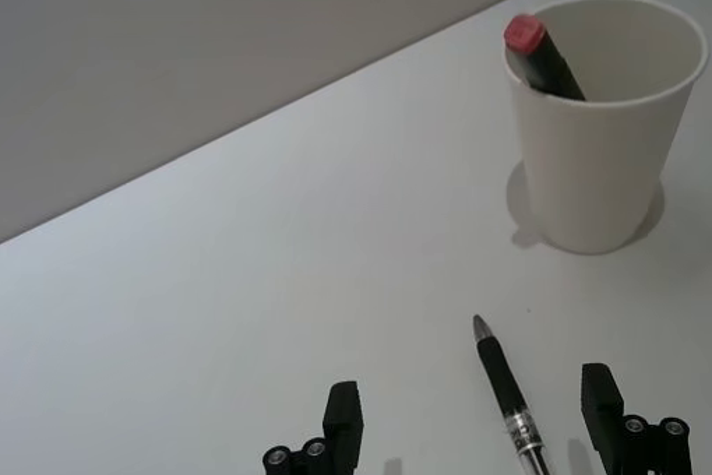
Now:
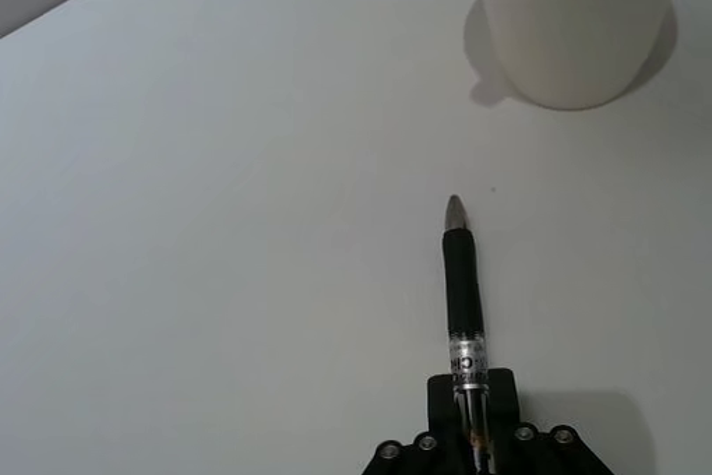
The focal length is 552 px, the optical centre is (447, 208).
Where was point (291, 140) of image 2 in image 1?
[377, 265]
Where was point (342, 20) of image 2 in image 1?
[415, 178]
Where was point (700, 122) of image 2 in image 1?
[680, 268]
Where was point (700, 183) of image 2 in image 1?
[681, 313]
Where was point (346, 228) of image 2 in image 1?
[419, 332]
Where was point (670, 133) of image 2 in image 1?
[658, 275]
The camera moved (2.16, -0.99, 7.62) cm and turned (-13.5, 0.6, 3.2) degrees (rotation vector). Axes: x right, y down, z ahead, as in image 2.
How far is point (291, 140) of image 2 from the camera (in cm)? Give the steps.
Same point in image 1: (377, 265)
Lens distortion: small
Corrected for the turn = (377, 265) rotated by (13.5, -0.6, -3.2) degrees = (371, 138)
Shift in x = 371 - 291 = 80 px
Pixels from centre = 371 - 447 = -76 px
Depth = (focal length * move right - pixels from centre * move ahead) / shift = (552 * 2.16 - (-76) * 7.62) / 80 = (1192.32 - (-579.12)) / 80 = 1771.44 / 80 = 22.1 cm
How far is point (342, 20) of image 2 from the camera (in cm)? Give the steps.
Same point in image 1: (415, 178)
Lens distortion: small
Corrected for the turn = (415, 178) rotated by (13.5, -0.6, -3.2) degrees = (402, 45)
Shift in x = 402 - 342 = 60 px
Pixels from centre = 402 - 447 = -45 px
Depth = (focal length * move right - pixels from centre * move ahead) / shift = (552 * 2.16 - (-45) * 7.62) / 60 = (1192.32 - (-342.9)) / 60 = 1535.22 / 60 = 25.6 cm
